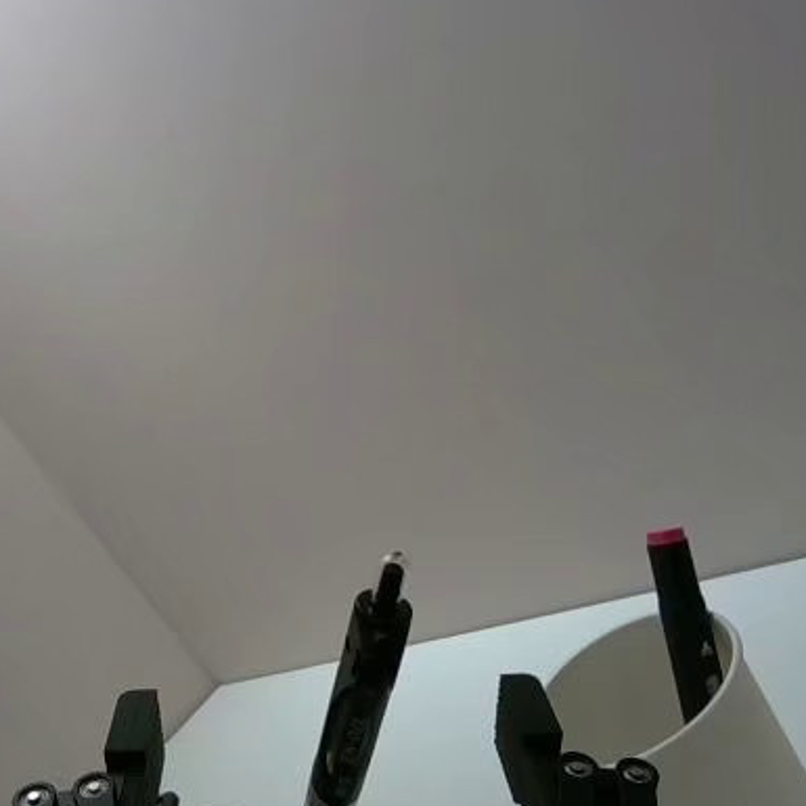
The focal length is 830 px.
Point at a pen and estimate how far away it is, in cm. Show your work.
Location: (354, 685)
Edge pixels: (327, 708), (381, 722)
Size in the image = sqrt((381 - 327)^2 + (722 - 708)^2) = 56 px
Physical size: about 1.2 cm
Distance from the camera = focal length * physical size / size in the image = 830 * 1.2 / 56 = 17.8 cm
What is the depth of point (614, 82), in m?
0.420
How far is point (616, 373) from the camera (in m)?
0.510
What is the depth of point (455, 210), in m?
0.510
